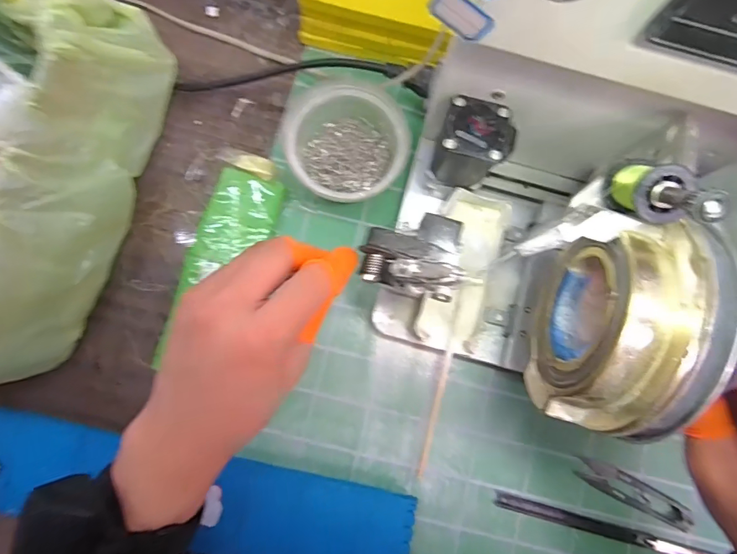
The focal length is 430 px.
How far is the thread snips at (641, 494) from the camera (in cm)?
36.4
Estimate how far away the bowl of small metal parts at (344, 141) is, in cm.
37.1
